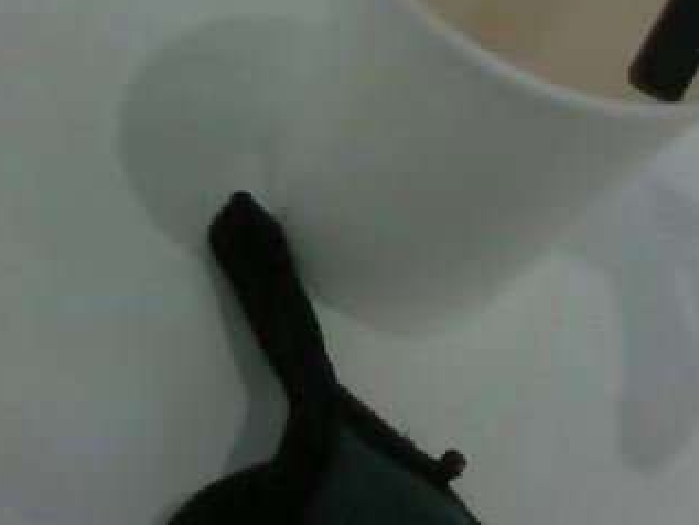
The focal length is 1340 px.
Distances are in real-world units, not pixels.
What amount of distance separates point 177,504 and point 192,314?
0.121 feet

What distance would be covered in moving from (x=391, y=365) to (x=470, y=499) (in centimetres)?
2.8

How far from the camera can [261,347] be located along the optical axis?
0.802ft

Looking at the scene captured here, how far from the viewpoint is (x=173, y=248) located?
0.249 m

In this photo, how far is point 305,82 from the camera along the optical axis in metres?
0.282

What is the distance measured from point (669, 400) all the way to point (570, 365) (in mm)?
21

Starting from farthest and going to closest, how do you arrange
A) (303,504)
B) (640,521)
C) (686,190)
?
(686,190), (640,521), (303,504)

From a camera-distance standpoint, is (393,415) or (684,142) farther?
(684,142)

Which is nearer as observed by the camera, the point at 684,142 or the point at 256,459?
the point at 256,459

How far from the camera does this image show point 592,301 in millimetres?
277

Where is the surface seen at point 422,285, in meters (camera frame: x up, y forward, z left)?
(-0.004, 0.243, -0.013)

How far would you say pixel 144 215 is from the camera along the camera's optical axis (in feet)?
0.823

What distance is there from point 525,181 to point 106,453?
82mm

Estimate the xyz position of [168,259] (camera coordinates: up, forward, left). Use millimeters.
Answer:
(1, 247, 33)

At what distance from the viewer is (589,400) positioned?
264 mm

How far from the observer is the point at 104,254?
243mm

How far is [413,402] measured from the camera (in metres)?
0.250
